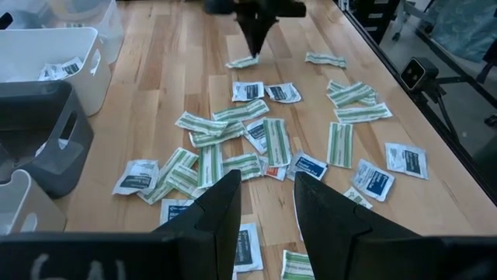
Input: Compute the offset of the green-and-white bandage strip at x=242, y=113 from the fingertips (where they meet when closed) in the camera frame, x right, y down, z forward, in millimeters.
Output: (-22, -66, 302)
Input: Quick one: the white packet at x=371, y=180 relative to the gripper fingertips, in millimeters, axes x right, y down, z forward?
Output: (155, 33, 231)
